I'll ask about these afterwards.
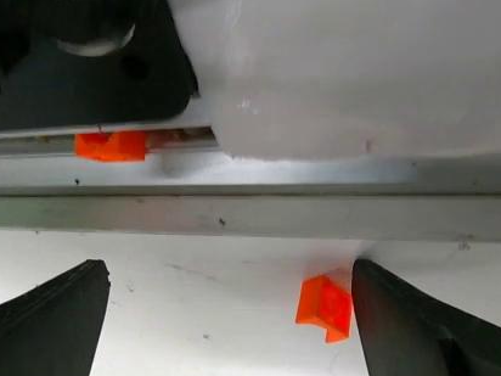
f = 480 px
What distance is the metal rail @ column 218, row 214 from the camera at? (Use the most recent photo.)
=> 15.5 centimetres
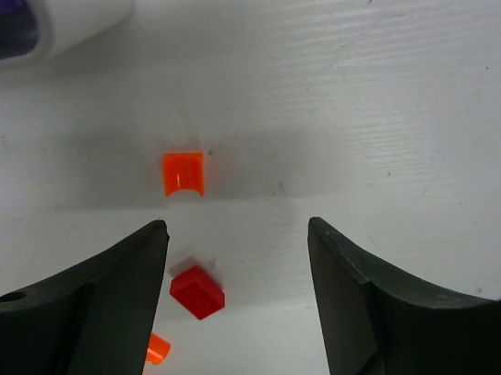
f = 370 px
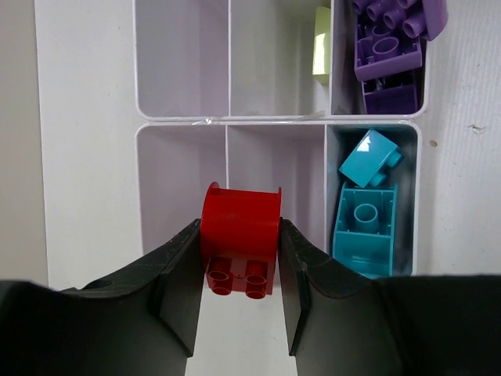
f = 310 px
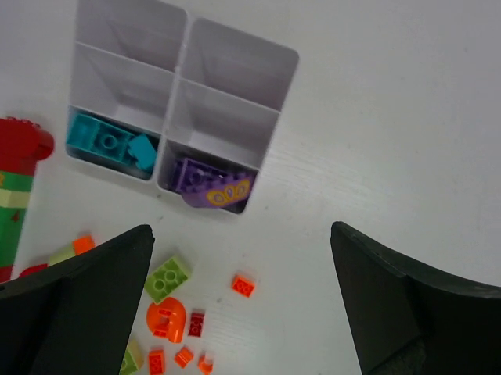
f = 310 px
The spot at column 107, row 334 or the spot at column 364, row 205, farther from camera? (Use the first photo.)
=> The spot at column 107, row 334
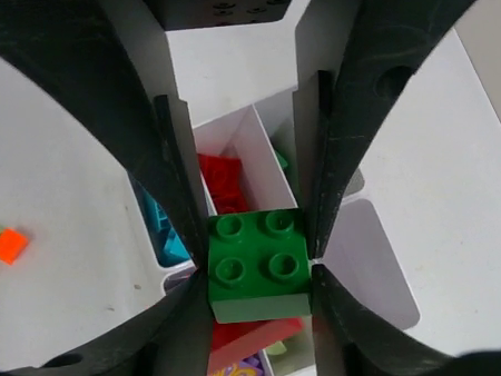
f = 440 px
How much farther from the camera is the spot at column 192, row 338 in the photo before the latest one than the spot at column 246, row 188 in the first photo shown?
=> 20.9 centimetres
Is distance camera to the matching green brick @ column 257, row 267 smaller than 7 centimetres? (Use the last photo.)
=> No
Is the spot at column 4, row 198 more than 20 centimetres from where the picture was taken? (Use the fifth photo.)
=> Yes
